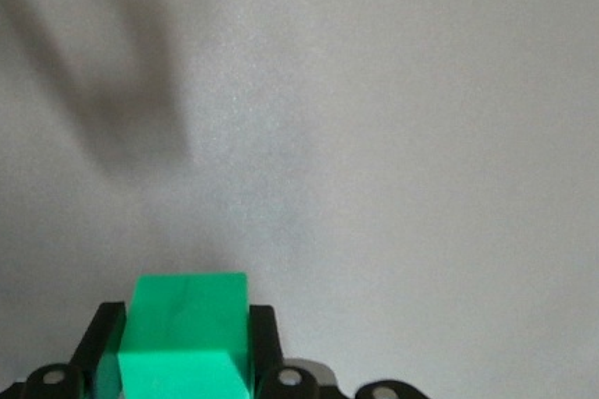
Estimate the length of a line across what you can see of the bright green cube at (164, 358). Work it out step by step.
Physical size ≈ 3.2 cm
Edge pixels: (119, 360), (248, 357)
Apparent size = sqrt((248 - 119)^2 + (360 - 357)^2) = 129 px
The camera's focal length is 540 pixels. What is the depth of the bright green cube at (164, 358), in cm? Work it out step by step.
Distance = focal length * physical size / apparent size = 540 * 3.2 / 129 = 13.4 cm
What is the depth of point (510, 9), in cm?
21.3
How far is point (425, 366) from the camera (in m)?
0.325
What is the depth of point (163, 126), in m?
0.223
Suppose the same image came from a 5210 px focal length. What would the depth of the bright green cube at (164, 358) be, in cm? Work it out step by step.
Distance = focal length * physical size / apparent size = 5210 * 3.2 / 129 = 129.2 cm
